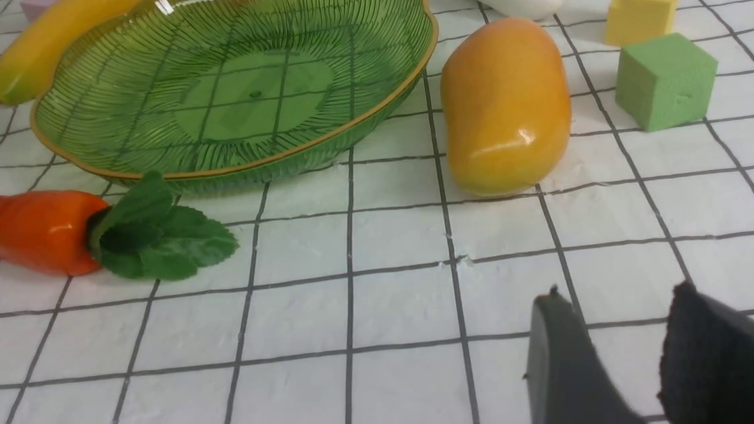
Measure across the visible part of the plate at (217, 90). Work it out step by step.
Actual size ≈ 23.9 cm
Edges: (32, 128), (437, 26)
Size in the image = √((437 − 32)² + (128 − 26)²) = 418 px
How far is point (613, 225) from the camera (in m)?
0.284
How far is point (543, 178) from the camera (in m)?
0.295
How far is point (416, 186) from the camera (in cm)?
32.2
